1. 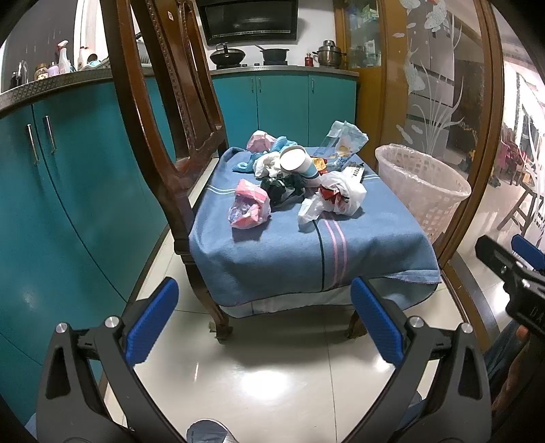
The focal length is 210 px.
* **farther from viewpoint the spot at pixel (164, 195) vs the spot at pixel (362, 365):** the spot at pixel (362, 365)
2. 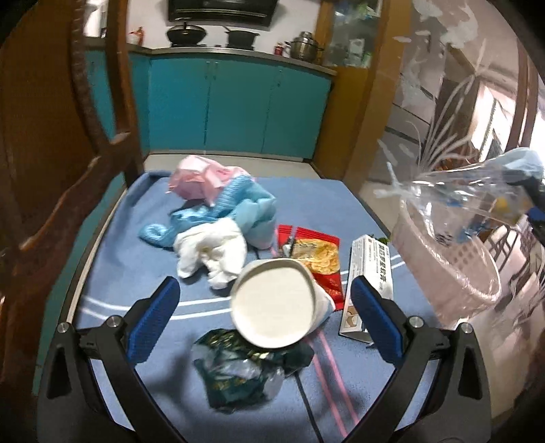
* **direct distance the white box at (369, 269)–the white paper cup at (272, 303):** 14.5cm
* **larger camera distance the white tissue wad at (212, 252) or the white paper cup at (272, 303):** the white tissue wad
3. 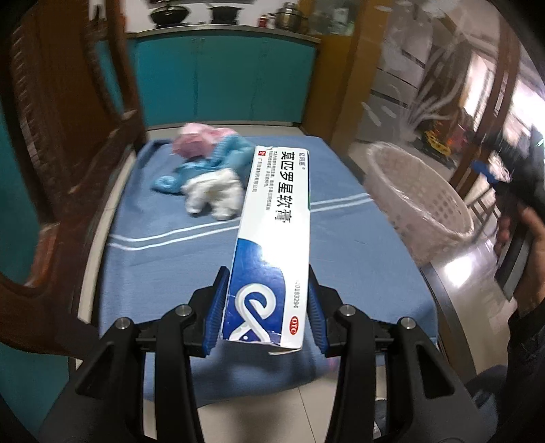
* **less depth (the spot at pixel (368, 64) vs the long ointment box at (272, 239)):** the long ointment box at (272, 239)
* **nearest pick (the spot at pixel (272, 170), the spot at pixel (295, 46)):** the spot at pixel (272, 170)
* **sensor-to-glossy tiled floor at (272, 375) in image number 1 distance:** 47.4cm
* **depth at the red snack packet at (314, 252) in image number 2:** 19.4cm
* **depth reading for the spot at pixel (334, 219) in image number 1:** 32.9cm
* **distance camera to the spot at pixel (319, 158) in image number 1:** 43.6cm
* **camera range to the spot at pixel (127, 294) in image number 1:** 61.2cm
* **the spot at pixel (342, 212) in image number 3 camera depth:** 29.2cm
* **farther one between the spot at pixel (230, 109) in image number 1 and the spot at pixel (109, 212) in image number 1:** the spot at pixel (230, 109) in image number 1
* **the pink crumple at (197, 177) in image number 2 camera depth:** 20.1cm
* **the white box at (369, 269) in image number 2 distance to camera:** 20.3cm
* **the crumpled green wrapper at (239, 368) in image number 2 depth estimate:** 9.8cm
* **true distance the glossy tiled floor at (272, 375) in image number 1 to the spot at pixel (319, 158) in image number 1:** 58.4cm
